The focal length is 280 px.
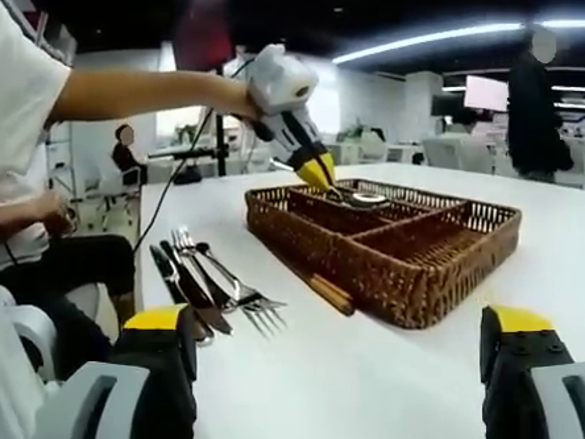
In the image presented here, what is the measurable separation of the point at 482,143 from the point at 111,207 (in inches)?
159.55

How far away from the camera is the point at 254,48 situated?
4.025 m

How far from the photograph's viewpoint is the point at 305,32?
3.721 meters

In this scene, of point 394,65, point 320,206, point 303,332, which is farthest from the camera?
point 394,65

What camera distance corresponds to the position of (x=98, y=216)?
2883 mm

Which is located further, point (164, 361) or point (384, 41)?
point (384, 41)

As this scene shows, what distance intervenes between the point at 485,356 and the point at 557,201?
816mm

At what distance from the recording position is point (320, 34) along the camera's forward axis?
3.774 metres

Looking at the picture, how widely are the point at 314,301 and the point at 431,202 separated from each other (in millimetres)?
291

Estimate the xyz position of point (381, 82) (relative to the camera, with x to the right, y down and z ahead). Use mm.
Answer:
(1784, -2825, 5037)

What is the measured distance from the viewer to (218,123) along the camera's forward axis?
1.158m

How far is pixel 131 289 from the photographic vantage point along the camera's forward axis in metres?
0.943

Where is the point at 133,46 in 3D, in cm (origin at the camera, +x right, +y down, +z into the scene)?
(-261.6, -255.7, 321.9)

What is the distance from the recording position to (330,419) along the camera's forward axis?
12.8 cm

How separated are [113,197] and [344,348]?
3718 millimetres

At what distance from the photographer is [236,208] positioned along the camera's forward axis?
0.587 m

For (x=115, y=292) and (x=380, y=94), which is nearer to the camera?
(x=115, y=292)

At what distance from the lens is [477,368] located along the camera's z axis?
0.141 m

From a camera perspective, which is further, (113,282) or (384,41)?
(384,41)

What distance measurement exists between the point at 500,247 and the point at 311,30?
4527mm

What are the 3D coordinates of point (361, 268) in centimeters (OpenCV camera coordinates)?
(5.7, 4.2, 22.8)

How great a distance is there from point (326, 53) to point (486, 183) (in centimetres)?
470.8

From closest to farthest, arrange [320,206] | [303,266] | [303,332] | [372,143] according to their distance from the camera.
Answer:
[303,332]
[303,266]
[320,206]
[372,143]
